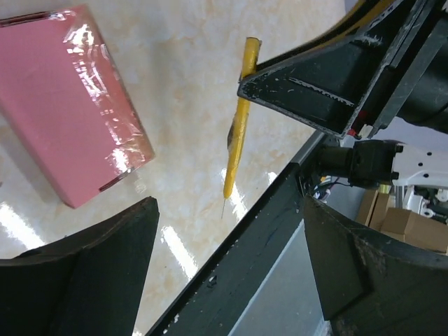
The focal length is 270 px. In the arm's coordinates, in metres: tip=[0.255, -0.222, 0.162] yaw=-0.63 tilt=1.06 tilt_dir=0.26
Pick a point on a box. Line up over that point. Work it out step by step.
Box: pixel (67, 106)
Spot straight below the gripper: (122, 179)
Error right in the image ≈ -0.040 m
Error up in the image ≈ 0.058 m
Image right, in the arm's axes = (cos(yaw), sin(yaw)) = (cos(-0.63), sin(-0.63)) = (0.808, -0.589)
Image up, in the arm's axes = (-sin(yaw), cos(yaw)) = (0.589, 0.808)
Move = error right * image right + error up * image up = -0.040 * (0.808, -0.589) + 0.058 * (0.589, 0.808) = (0.002, 0.070) m
New position = tip + move = (0.255, -0.222) + (0.002, 0.070) = (0.257, -0.152) m
Length of the move = sqrt(0.002^2 + 0.070^2) = 0.070 m
Lined up already (within 0.02 m)? 0.070 >= 0.02, so no
